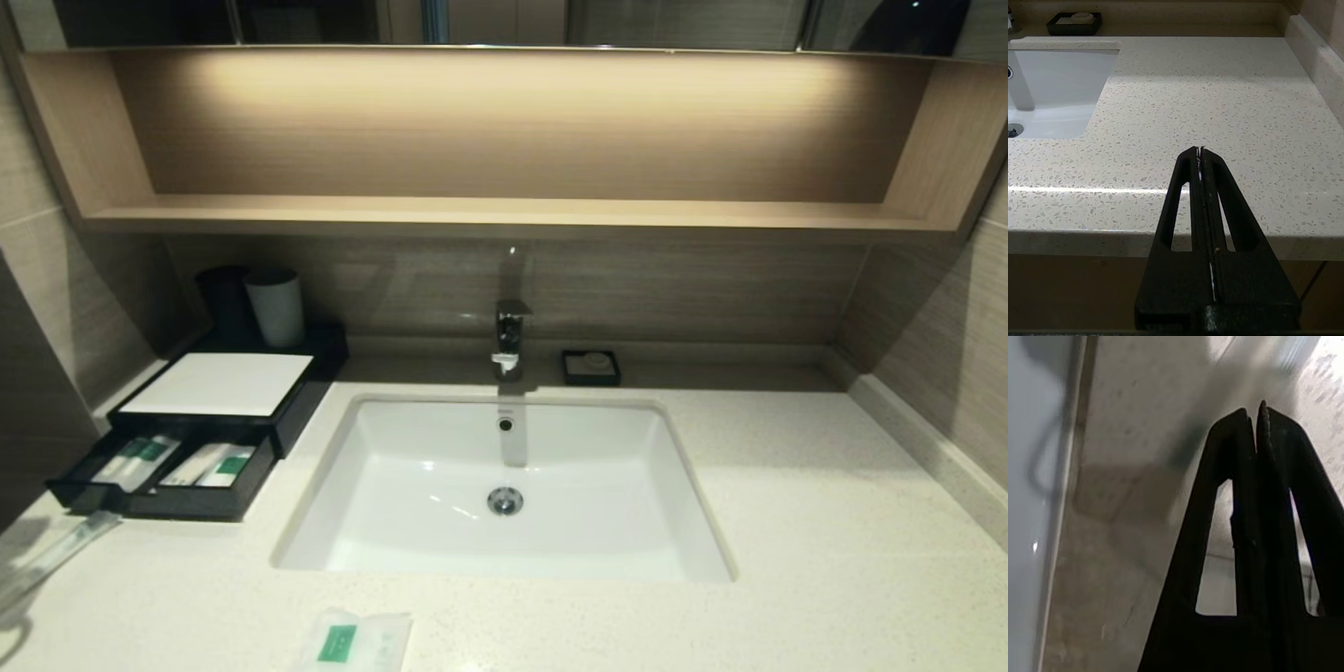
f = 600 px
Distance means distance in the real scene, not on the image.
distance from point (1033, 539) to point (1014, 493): 0.049 meters.
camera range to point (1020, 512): 0.593 meters.
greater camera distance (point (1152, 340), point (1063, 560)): Point (1063, 560).
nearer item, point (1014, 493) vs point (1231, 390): Point (1231, 390).
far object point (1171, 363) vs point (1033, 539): Point (1033, 539).
